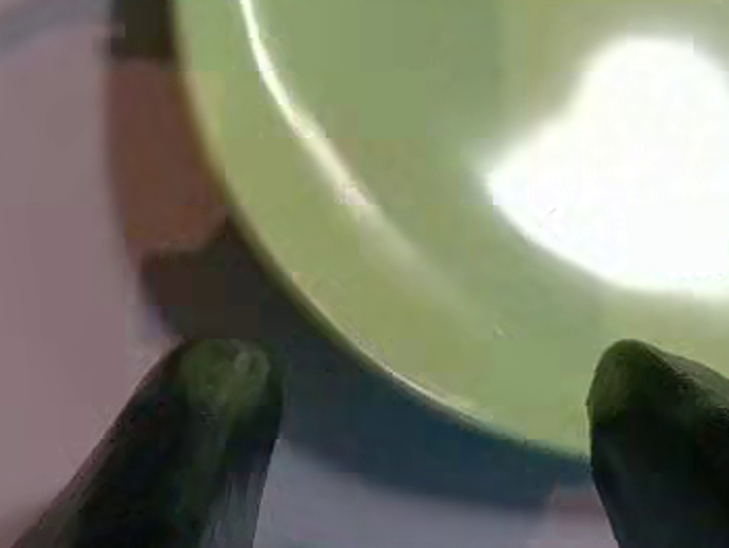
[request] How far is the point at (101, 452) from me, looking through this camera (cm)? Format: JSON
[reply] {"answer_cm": 7.5}
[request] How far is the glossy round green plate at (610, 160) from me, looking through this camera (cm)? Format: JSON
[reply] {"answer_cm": 14.2}
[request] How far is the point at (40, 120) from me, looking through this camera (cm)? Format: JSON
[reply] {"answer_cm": 13.5}
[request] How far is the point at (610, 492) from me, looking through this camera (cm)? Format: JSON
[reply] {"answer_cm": 9.7}
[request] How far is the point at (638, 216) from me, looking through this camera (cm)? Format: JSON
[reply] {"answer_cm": 14.1}
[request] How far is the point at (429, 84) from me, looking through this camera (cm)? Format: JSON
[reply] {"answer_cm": 13.8}
